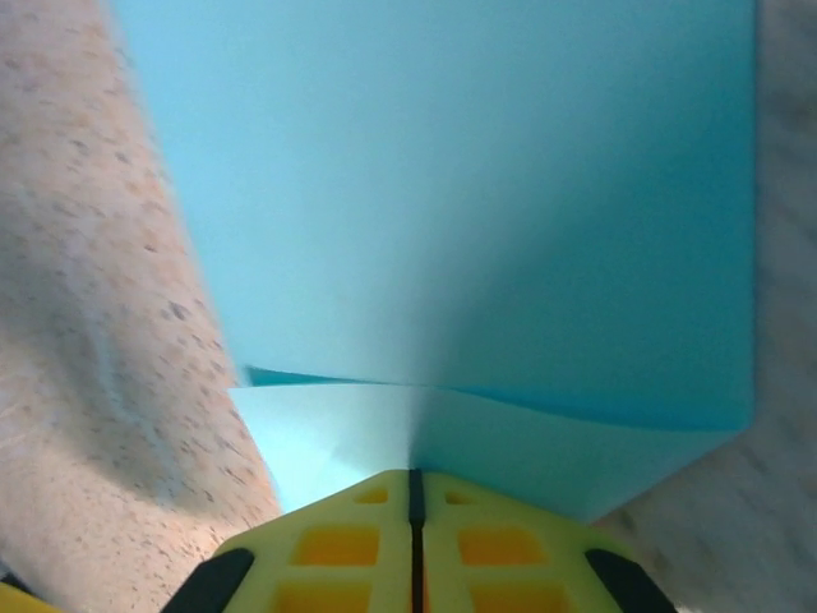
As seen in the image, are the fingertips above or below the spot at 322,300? Below
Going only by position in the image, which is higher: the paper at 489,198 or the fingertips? The paper at 489,198
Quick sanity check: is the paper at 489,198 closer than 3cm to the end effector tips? Nope
